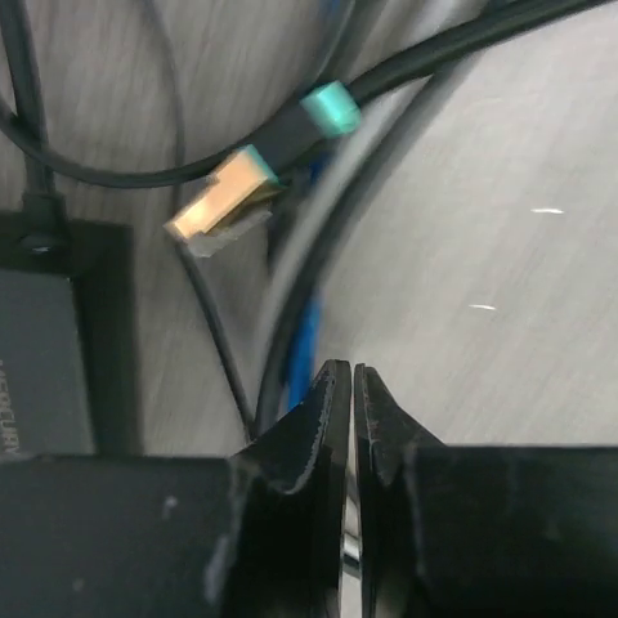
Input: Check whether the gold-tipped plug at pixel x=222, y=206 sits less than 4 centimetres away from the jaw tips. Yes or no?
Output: No.
